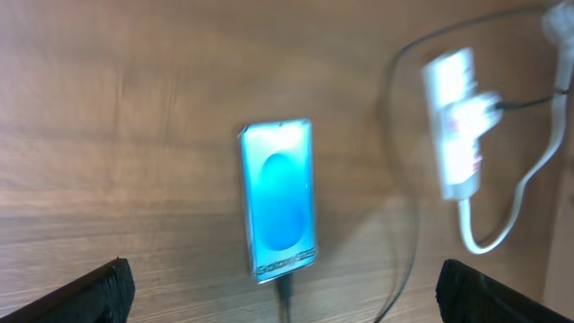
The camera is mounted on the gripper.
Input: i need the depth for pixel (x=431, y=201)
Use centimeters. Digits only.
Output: 44.8
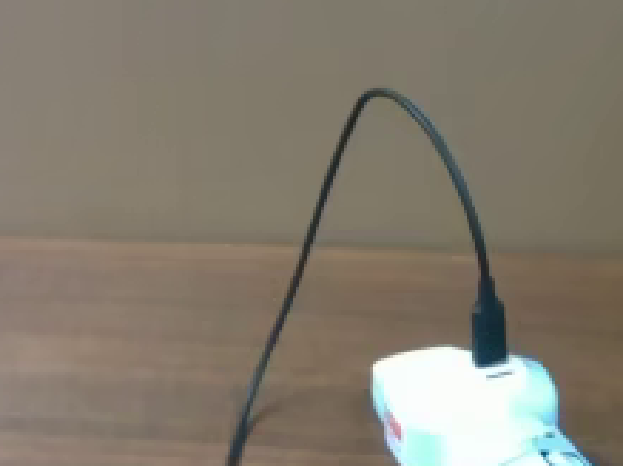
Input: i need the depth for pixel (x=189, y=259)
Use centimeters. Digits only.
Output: 64.6
